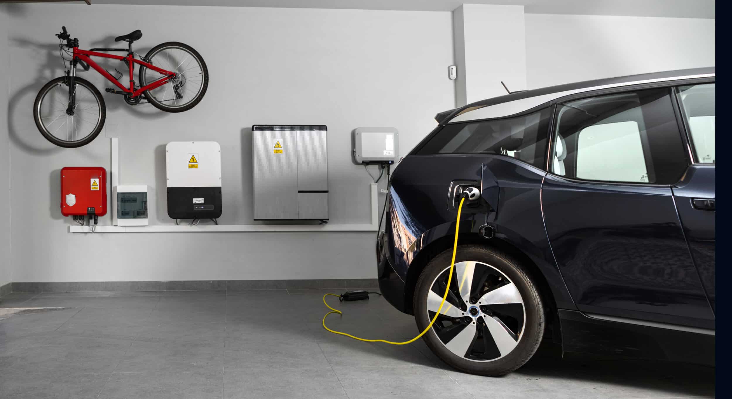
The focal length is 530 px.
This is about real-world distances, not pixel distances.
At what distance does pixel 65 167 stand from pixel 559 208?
16.3 ft

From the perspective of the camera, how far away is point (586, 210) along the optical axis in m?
2.35

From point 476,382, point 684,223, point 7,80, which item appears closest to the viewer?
point 684,223

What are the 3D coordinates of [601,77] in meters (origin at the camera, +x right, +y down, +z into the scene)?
(2.75, -1.43, 6.23)

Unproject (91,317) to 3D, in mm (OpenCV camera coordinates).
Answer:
(-2166, 930, 4207)

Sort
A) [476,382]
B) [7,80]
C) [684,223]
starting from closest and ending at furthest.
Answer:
[684,223] < [476,382] < [7,80]

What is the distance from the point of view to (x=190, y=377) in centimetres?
270

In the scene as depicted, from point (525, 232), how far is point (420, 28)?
13.1ft

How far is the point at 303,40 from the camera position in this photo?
5770mm

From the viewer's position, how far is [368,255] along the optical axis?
5.79 m

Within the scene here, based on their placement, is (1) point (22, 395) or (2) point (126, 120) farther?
(2) point (126, 120)

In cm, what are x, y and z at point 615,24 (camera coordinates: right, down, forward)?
(294, -206, 630)

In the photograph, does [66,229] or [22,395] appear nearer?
[22,395]

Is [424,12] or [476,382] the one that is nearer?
[476,382]

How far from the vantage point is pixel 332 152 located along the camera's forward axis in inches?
227

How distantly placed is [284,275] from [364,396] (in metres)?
3.38

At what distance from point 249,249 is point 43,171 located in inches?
87.8

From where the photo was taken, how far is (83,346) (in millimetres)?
3312

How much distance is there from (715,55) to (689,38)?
717 cm

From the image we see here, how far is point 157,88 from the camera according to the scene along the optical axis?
18.2 ft

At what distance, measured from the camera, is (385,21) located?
590 centimetres

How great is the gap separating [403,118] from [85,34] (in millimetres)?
3437

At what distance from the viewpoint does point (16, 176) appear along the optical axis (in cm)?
544
